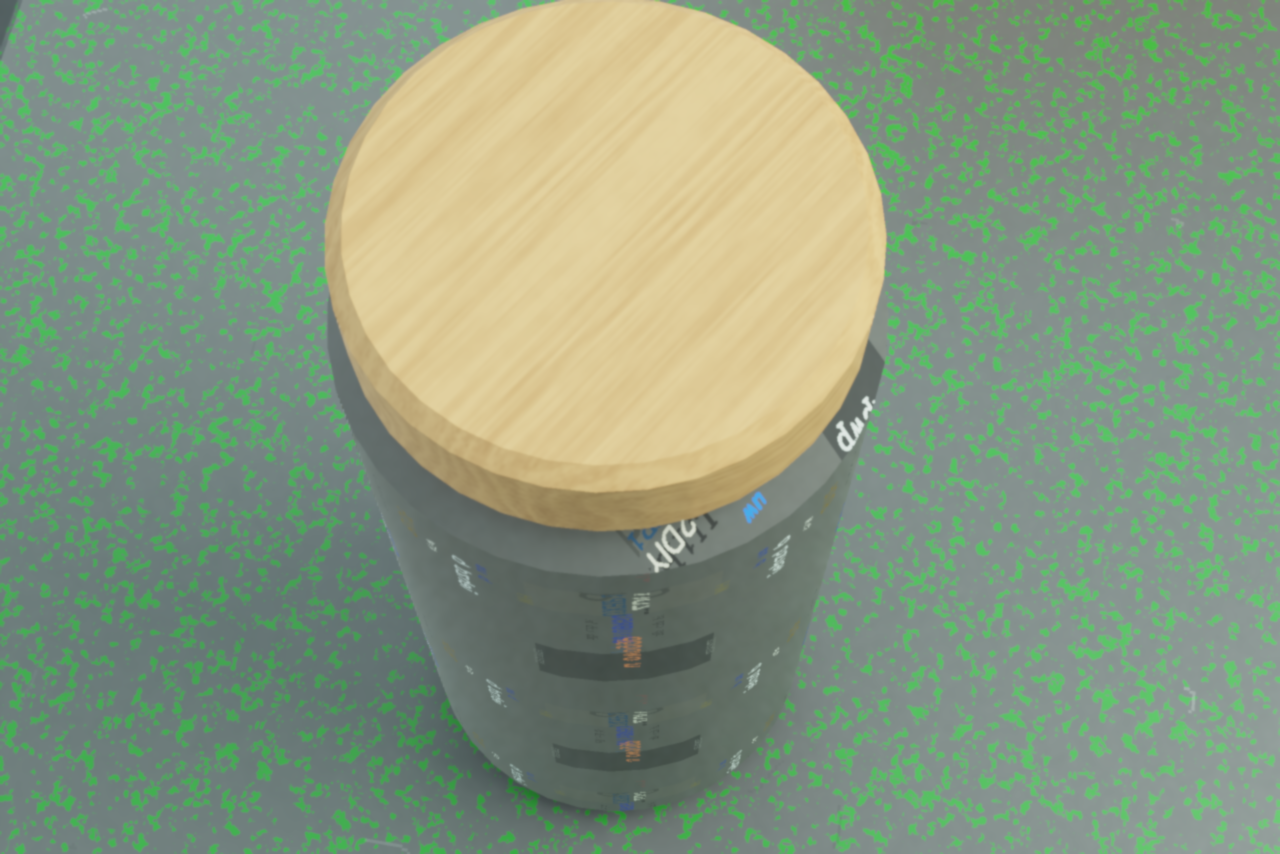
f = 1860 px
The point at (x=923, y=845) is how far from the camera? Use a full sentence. From the viewpoint of this photo, the point at (x=923, y=845) is 31.0 centimetres away.
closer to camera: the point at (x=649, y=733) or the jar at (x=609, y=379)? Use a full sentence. Weighing the point at (x=649, y=733) against the jar at (x=609, y=379) for camera distance, the nearer is the jar at (x=609, y=379).
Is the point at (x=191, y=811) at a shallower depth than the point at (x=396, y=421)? No.
